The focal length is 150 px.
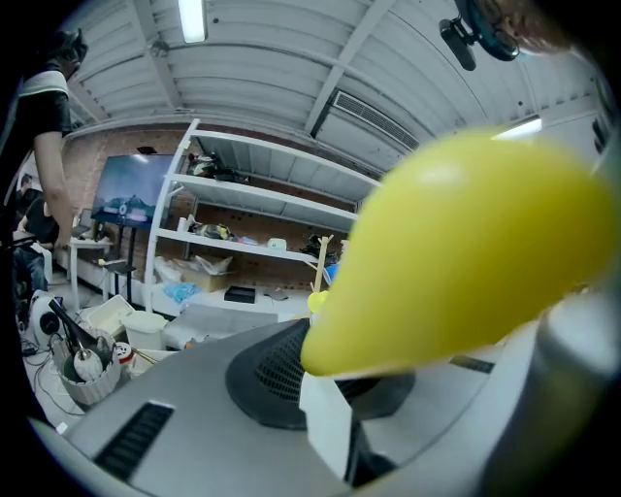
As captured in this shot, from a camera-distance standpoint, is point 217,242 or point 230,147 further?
point 230,147

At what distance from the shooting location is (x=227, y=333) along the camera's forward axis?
3.795 ft

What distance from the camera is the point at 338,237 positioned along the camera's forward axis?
1.96 m

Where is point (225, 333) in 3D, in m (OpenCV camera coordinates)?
(-0.828, 0.814, 1.145)

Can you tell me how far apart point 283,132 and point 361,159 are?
1188 mm

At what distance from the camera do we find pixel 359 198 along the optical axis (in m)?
1.87

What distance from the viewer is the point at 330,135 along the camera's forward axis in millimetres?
1627

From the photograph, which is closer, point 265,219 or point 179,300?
point 179,300

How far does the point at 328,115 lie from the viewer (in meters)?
1.31

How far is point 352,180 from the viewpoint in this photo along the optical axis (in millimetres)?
1456

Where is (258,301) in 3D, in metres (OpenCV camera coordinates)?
(-0.434, 0.430, 1.082)

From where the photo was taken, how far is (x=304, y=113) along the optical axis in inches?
62.40

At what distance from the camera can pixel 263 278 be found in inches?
65.05

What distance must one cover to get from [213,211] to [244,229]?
41.6 cm

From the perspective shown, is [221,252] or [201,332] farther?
[221,252]

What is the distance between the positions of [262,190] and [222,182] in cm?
30.3

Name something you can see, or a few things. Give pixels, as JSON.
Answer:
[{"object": "handle", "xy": [455, 242]}]

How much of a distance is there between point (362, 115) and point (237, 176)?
4.850ft
